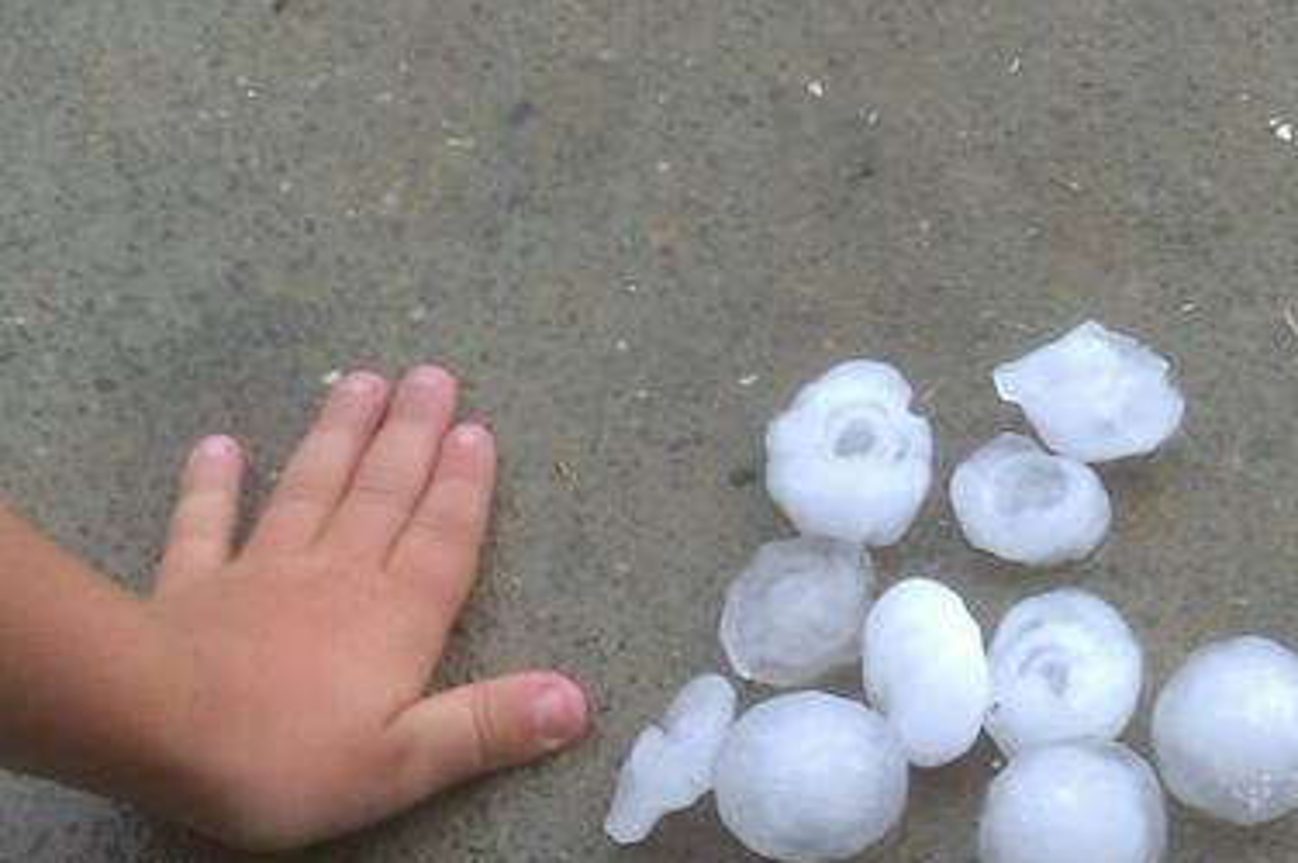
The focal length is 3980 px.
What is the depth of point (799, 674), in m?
1.00
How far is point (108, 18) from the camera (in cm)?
115.3
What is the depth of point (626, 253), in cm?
108.1
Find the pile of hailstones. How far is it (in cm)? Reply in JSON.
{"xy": [944, 661], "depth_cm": 97.5}
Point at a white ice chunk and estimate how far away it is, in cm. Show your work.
Location: (926, 671)
Endpoints: (909, 581), (947, 761)
Size in the image = √((947 - 909)² + (761 - 581)²) = 184 px
True size ≈ 4.5 cm
Depth = focal length × true size / size in the image = 3980 × 4.5 / 184 = 97.3 cm
